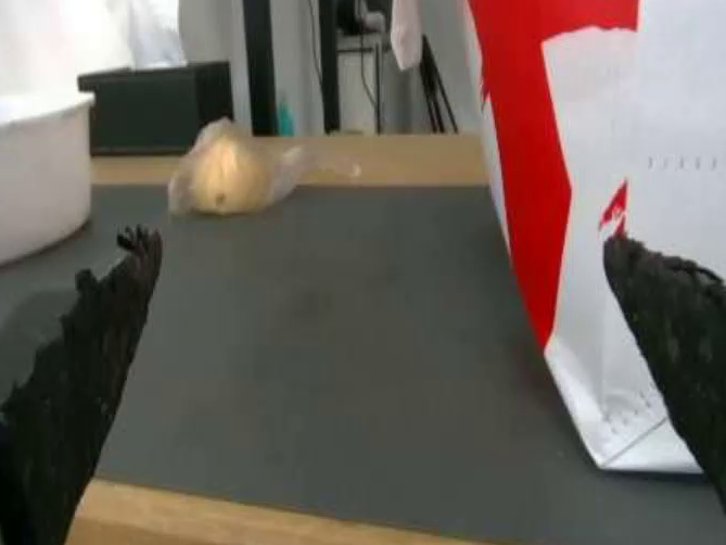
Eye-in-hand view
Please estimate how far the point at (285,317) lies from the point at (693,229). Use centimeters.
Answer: Around 22.7 cm.
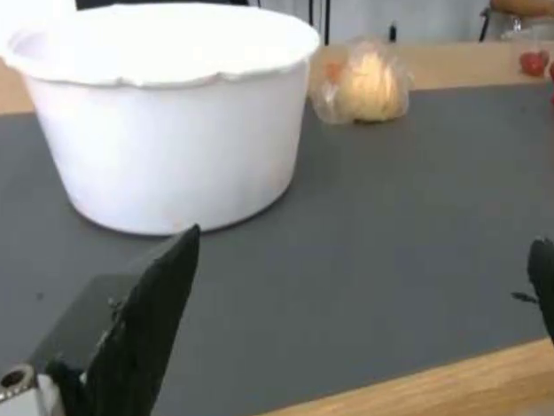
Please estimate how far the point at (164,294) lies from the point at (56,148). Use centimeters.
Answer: Around 24.7 cm.
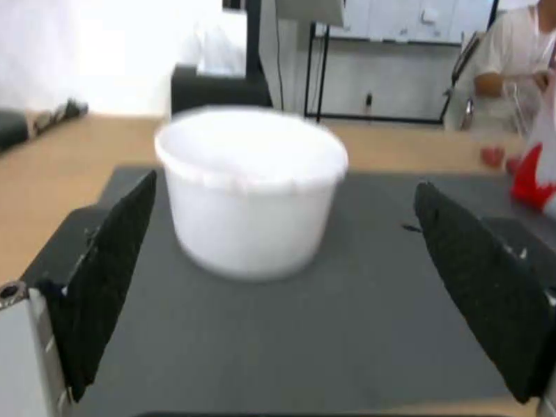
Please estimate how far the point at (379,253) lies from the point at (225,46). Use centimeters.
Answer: Around 48.9 cm.
